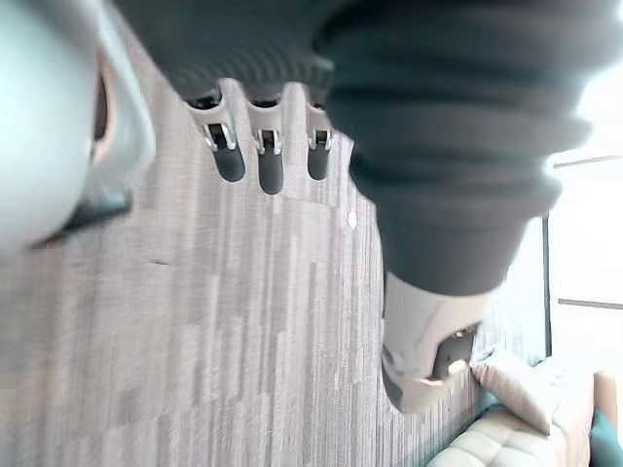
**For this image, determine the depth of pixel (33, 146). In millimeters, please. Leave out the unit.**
116

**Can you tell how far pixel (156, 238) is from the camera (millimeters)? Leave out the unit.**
583

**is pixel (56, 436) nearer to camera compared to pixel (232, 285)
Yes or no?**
Yes.

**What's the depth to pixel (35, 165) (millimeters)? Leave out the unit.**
122

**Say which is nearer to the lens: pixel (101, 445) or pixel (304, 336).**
pixel (101, 445)

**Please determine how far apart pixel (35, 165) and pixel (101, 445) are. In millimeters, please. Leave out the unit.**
618

